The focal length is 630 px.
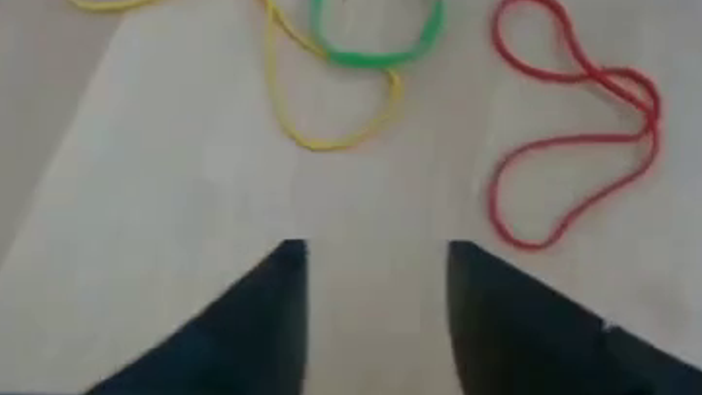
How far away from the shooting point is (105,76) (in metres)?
0.217

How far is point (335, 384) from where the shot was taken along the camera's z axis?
206 millimetres

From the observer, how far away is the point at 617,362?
68 millimetres

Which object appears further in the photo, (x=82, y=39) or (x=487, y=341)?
(x=82, y=39)

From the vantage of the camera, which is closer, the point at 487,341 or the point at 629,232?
the point at 487,341

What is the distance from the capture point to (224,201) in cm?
21.4

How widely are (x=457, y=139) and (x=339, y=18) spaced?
6.3 cm

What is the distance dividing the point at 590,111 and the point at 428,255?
0.083m

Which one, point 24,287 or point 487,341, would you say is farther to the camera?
point 24,287

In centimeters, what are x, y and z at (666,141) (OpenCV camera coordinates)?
(11.6, -2.1, 24.1)

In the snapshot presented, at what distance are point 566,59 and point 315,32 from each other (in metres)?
0.096

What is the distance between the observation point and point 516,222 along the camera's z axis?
226 mm

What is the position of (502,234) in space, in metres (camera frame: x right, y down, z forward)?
(0.052, 0.012, 0.225)

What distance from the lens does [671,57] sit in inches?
9.82

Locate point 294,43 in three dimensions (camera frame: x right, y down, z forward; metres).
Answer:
(-0.021, -0.057, 0.230)

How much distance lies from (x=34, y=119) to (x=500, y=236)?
168 millimetres

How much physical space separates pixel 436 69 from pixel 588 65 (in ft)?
0.190

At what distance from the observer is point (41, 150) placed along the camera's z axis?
0.684ft

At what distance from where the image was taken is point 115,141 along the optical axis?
213mm

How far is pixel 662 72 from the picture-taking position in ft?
0.811

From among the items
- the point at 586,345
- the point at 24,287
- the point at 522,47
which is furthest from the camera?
the point at 522,47

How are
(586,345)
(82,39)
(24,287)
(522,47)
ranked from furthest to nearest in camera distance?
1. (522,47)
2. (82,39)
3. (24,287)
4. (586,345)

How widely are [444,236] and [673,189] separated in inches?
3.45
